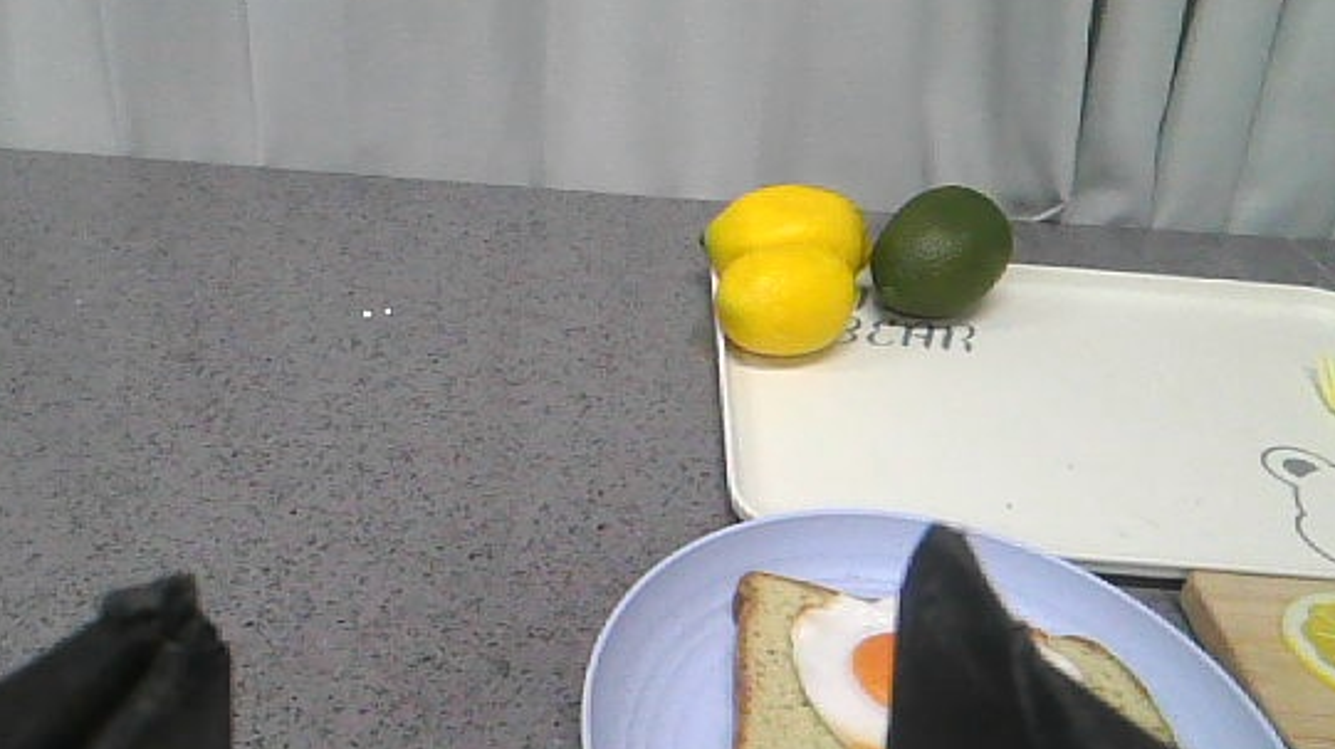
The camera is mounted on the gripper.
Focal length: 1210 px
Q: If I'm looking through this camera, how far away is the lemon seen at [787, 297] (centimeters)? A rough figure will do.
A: 59cm
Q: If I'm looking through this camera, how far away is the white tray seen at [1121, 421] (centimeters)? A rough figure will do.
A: 59cm
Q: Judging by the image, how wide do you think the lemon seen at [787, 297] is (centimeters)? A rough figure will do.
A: 7cm
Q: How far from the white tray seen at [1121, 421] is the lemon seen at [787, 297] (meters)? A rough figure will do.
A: 0.17m
